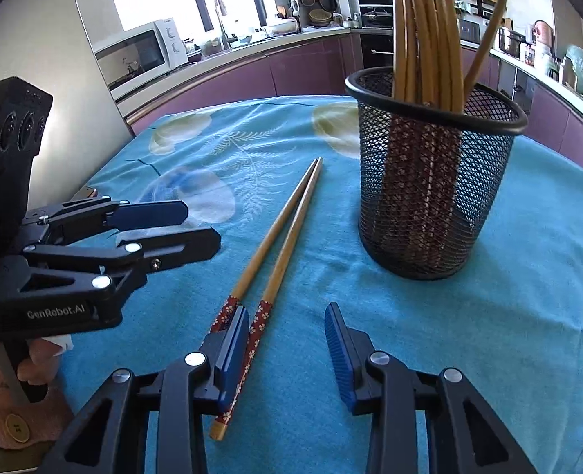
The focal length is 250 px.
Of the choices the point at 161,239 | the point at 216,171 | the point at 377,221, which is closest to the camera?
the point at 161,239

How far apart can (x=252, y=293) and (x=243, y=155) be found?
0.17 m

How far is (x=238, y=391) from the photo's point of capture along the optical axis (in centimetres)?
10.3

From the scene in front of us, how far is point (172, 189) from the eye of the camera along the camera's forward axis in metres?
0.24

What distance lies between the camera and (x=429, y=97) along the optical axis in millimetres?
101

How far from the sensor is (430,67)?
0.316 feet

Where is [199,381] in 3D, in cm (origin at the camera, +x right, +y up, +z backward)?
(-2.9, -4.6, -6.7)

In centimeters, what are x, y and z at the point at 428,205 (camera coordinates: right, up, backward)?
(5.9, 1.4, -9.7)

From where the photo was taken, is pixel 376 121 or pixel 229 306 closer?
pixel 376 121

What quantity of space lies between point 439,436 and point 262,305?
0.350ft

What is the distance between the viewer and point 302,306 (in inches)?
5.21

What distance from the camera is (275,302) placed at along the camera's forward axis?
0.14m

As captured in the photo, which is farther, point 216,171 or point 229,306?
point 216,171

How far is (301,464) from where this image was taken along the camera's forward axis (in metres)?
0.08

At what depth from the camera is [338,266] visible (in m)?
0.15

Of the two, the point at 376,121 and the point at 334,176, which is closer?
the point at 376,121

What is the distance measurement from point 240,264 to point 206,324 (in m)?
0.04

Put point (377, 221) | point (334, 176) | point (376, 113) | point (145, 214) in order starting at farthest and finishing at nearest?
point (334, 176)
point (145, 214)
point (377, 221)
point (376, 113)

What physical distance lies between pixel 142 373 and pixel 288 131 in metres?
0.27

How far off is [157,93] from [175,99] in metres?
0.07

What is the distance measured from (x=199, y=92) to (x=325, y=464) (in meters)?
0.90

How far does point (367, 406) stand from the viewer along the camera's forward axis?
0.06 meters

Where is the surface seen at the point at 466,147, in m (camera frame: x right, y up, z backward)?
(0.064, 0.034, -0.072)
